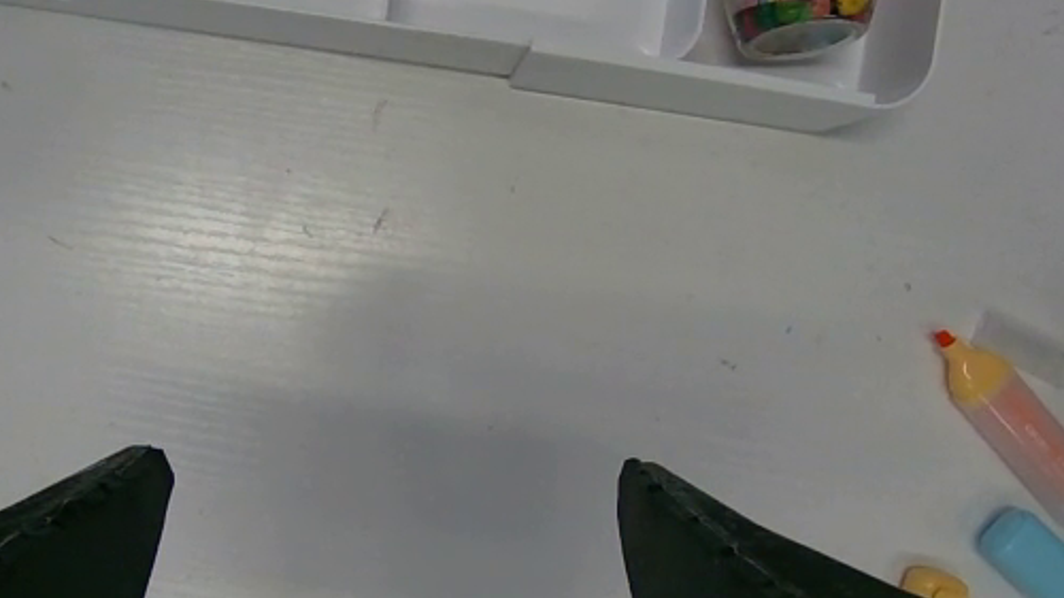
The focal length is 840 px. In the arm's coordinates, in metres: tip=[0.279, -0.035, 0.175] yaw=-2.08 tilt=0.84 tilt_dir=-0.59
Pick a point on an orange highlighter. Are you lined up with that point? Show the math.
Orange highlighter: pixel (990, 394)
Spot straight below the gripper: (369, 402)
Error right in the image ~ 0.237 m
Error up in the image ~ 0.005 m
Image right, in the arm's axes = (cos(yaw), sin(yaw)) = (cos(-2.08), sin(-2.08)) = (-0.487, -0.873)
Image up, in the arm's axes = (-sin(yaw), cos(yaw)) = (0.873, -0.487)
Move = error right * image right + error up * image up = 0.237 * (-0.487, -0.873) + 0.005 * (0.873, -0.487) = (-0.111, -0.209) m
New position = tip + move = (0.279, -0.035) + (-0.111, -0.209) = (0.168, -0.244) m
Distance to move = sqrt((-0.111)**2 + (-0.209)**2) = 0.237 m
Lined up (within 0.02 m)? 0.237 >= 0.02, so no
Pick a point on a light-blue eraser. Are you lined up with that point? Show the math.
Light-blue eraser: pixel (1020, 543)
Spot straight below the gripper: (369, 402)
Error right in the image ~ 0.250 m
Error up in the image ~ -0.053 m
Image right, in the arm's axes = (cos(yaw), sin(yaw)) = (cos(-2.08), sin(-2.08)) = (-0.487, -0.873)
Image up, in the arm's axes = (-sin(yaw), cos(yaw)) = (0.873, -0.487)
Move = error right * image right + error up * image up = 0.250 * (-0.487, -0.873) + (-0.053) * (0.873, -0.487) = (-0.168, -0.192) m
New position = tip + move = (0.279, -0.035) + (-0.168, -0.192) = (0.111, -0.227) m
Distance to move = sqrt((-0.168)**2 + (-0.192)**2) = 0.255 m
Lined up (within 0.02 m)? 0.255 >= 0.02, so no
